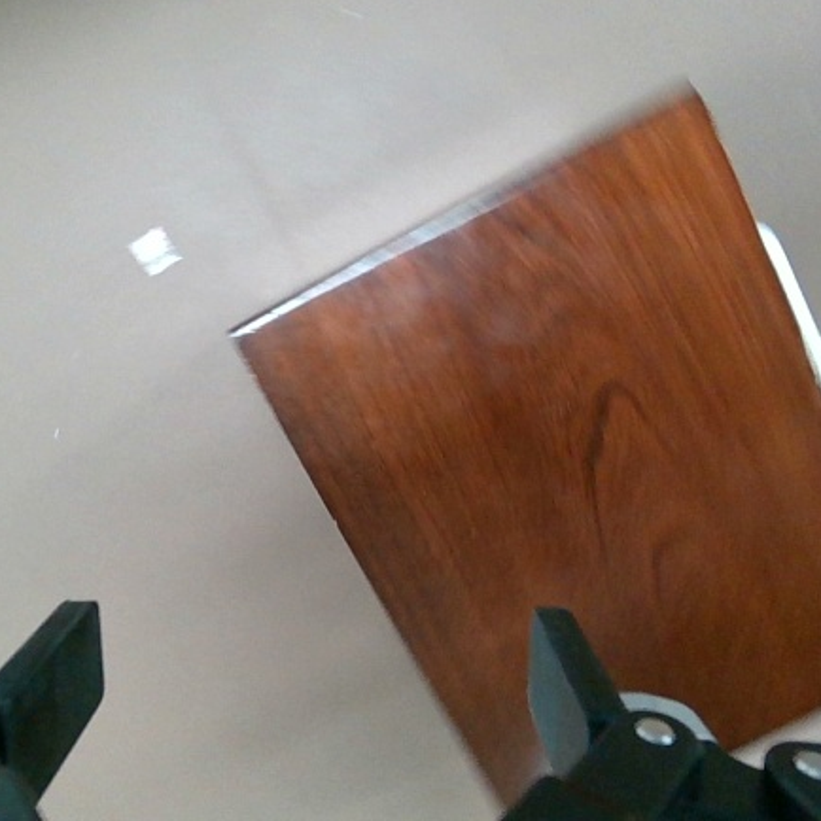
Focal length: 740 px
- The box at pixel (606, 483) width (millimetres)? A rough figure will do. Reply in plain English.
- The box at pixel (606, 483) measures 253 mm across.
- So how far away from us is the box at pixel (606, 483) in this picture (millimetres)? A rough figure will do. Reply in plain English.
- The depth of the box at pixel (606, 483) is 381 mm.
